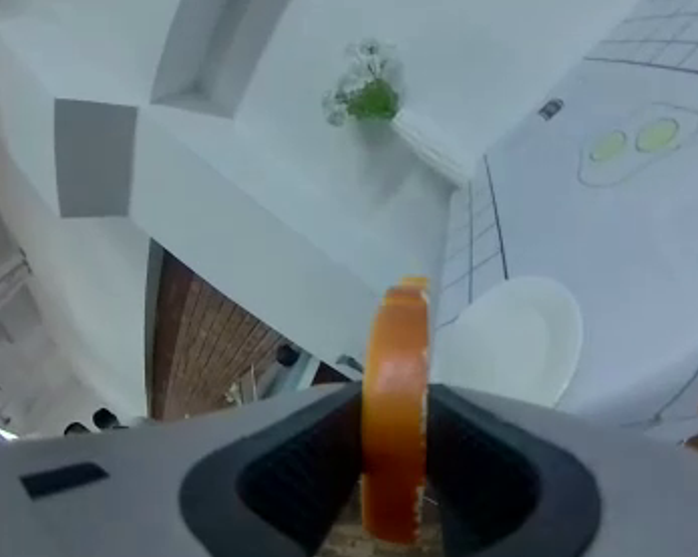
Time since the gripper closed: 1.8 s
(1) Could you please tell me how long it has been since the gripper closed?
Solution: 1.8 s
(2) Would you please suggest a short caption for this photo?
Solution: Gripper holding an orange object
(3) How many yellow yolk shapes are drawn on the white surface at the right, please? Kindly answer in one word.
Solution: Two
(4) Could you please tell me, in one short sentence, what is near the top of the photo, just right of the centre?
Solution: It is a green plant with small white flowers.
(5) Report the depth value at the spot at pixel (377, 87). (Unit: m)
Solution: 0.498 m
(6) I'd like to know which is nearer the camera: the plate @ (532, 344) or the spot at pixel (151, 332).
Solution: the plate @ (532, 344)
